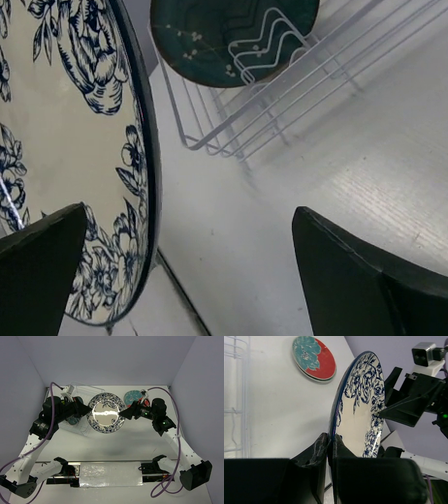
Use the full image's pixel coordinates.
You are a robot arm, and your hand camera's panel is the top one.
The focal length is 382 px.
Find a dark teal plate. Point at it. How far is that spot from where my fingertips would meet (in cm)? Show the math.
Where the fingertips would meet: at (187, 213), depth ~ 14.9 cm
Dark teal plate: at (232, 8), depth ~ 46.7 cm
Ahead = object depth - fingertip depth = 46.7 - 14.9 = 31.8 cm
Right of the fingertips ~ 4.4 cm
Down from the fingertips ~ -21.2 cm
Straight-line distance = sqrt(ahead**2 + right**2 + down**2) = sqrt(31.8**2 + 4.4**2 + (-21.2)**2) = 38.5 cm
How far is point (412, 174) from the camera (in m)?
0.382
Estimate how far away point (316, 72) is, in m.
0.509
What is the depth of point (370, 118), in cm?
43.4
